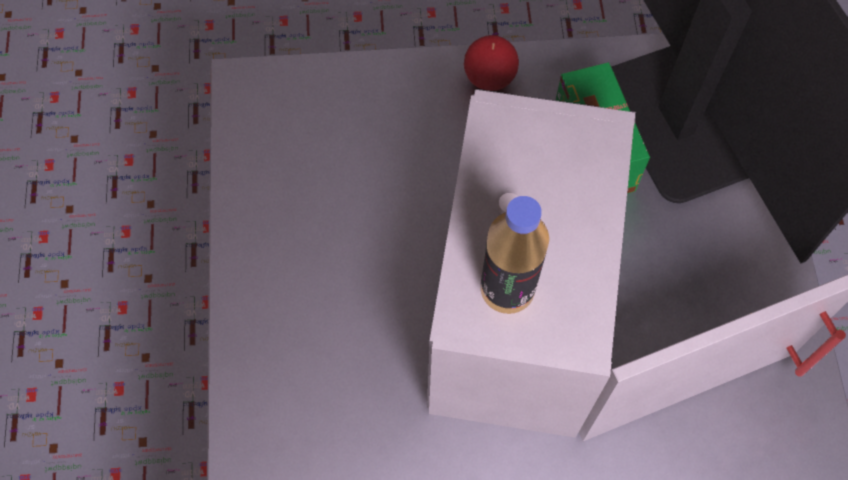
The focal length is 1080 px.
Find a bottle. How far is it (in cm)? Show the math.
Pixel: (514, 256)
Opposite edges: (486, 247), (543, 261)
Size in the image = √((543 − 486)² + (261 − 247)²) = 59 px
Real size ≈ 5.2 cm
Distance from the camera = focal length × real size ÷ size in the image = 1080 × 5.2 ÷ 59 = 95.2 cm
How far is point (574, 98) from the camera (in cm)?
135.0
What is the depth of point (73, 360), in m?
2.077
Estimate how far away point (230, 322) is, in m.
1.324
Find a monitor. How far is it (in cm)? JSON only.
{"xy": [756, 104], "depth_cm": 124.7}
